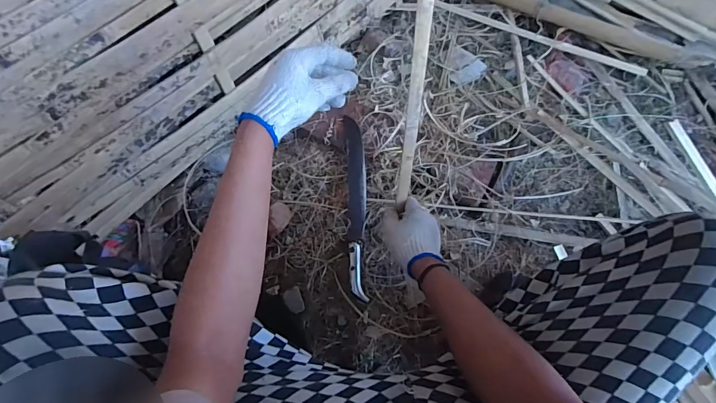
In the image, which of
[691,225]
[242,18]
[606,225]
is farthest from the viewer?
[606,225]

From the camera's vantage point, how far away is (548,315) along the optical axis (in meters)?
0.472

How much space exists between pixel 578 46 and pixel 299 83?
865 mm

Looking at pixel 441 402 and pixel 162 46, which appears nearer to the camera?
pixel 441 402

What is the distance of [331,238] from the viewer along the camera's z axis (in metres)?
0.808

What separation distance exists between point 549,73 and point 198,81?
2.665 feet

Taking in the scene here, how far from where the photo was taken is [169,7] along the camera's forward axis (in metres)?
0.642

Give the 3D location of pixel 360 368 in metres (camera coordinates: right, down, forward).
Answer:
(0.004, 0.308, 0.726)

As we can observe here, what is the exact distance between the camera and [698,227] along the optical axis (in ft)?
1.315

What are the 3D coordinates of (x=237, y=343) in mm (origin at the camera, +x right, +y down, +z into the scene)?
(-126, 148, 410)

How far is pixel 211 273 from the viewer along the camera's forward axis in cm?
39.8

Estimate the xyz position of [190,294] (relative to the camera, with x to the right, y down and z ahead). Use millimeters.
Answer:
(-167, 93, 394)

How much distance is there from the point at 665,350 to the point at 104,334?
54.7 centimetres

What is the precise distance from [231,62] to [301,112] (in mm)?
407

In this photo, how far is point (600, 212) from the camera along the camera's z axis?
0.851 metres

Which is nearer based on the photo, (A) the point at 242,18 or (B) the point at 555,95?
(A) the point at 242,18

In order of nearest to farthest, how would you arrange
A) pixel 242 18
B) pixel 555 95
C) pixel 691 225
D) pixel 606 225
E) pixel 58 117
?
1. pixel 691 225
2. pixel 58 117
3. pixel 242 18
4. pixel 606 225
5. pixel 555 95

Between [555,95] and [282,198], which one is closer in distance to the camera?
[282,198]

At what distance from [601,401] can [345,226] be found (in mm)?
509

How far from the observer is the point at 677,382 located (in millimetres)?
397

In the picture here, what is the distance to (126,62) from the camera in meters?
0.624

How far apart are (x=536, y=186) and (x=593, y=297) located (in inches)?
18.57

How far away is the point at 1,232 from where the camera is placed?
63.7 cm
